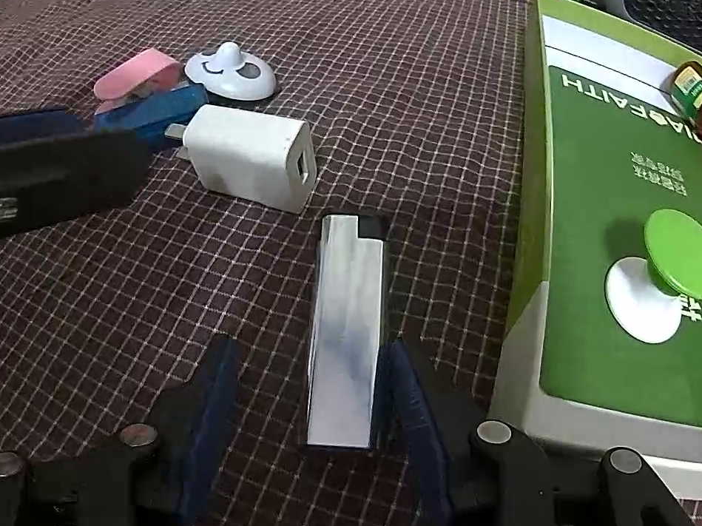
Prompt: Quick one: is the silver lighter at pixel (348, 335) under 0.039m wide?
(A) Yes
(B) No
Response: (A) Yes

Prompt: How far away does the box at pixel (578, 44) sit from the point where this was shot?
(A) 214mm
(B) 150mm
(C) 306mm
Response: (A) 214mm

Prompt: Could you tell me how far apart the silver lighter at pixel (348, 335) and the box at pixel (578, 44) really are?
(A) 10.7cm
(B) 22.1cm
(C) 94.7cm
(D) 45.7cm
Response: (B) 22.1cm

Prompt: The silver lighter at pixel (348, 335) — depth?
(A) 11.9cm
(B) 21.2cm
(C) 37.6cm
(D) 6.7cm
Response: (A) 11.9cm

